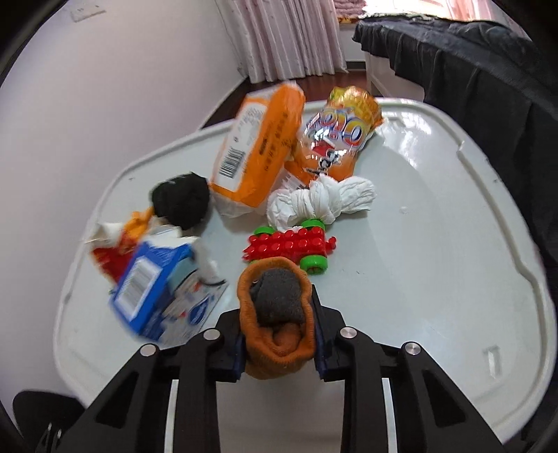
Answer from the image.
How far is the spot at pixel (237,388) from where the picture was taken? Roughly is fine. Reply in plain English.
It's roughly 118 millimetres from the lens.
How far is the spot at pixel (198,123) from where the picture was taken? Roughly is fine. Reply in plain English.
It's roughly 967 millimetres from the lens.
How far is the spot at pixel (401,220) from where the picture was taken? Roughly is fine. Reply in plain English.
It's roughly 155 millimetres from the lens.
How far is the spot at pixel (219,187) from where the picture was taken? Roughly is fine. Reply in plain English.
It's roughly 193 millimetres from the lens.
